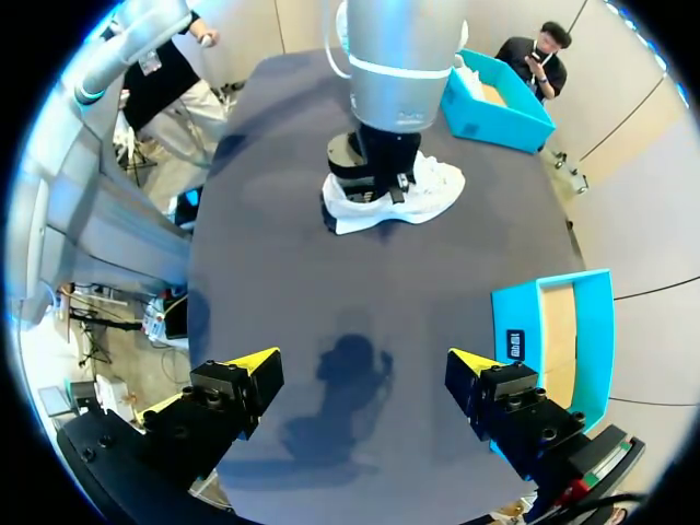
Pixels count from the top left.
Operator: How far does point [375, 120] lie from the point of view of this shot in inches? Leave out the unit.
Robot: 7.8
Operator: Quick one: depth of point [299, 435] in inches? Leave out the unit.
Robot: 13.6
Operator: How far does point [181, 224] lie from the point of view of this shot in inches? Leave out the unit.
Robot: 33.7
